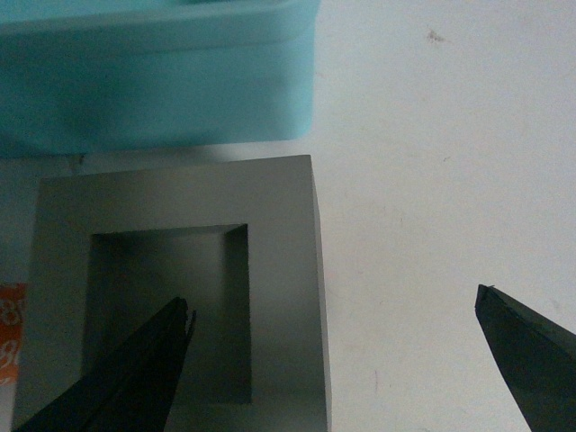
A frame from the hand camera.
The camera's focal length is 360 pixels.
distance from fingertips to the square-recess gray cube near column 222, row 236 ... 0.037 meters
